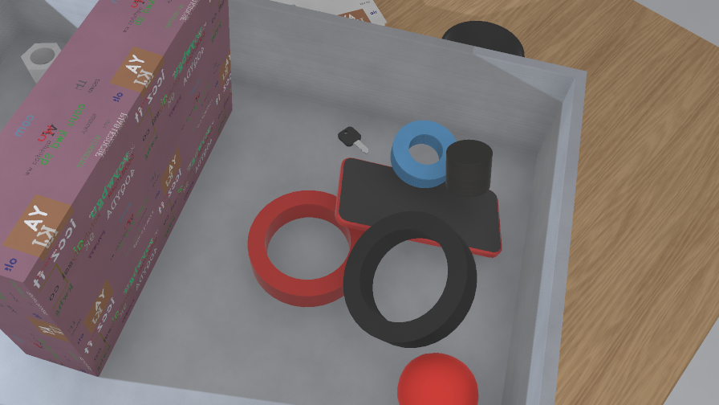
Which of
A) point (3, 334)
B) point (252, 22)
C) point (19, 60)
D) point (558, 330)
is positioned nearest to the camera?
point (558, 330)

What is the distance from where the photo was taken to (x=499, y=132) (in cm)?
62.9

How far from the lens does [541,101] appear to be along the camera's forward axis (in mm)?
579

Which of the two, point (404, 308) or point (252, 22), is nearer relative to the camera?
point (404, 308)

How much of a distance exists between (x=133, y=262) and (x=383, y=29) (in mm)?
296

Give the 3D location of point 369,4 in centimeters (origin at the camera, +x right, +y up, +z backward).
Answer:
(1.1, 22.5, -70.8)

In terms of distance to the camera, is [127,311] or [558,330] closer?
[558,330]

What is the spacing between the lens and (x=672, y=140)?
0.667 metres

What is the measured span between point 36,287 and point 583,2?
0.697m

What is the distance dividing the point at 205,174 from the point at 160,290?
12.6 cm

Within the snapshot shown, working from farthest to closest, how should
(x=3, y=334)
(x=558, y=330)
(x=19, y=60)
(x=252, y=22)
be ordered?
(x=19, y=60) > (x=252, y=22) > (x=3, y=334) > (x=558, y=330)

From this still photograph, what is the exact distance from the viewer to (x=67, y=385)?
1.633ft

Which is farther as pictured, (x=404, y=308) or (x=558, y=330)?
(x=404, y=308)

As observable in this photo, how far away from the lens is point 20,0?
2.151 ft

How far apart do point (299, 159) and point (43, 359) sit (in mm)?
287

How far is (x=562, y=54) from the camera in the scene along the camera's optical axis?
72.8cm

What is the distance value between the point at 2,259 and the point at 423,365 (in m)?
0.288

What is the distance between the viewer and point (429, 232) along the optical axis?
0.493m

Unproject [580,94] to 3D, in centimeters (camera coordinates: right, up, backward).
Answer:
(19.0, 9.3, -53.3)

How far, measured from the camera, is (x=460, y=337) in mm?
534

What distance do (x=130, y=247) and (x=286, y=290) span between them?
5.12 inches

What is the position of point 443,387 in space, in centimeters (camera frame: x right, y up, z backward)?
(6.1, -13.4, -45.0)

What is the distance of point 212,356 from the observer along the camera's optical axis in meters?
0.516
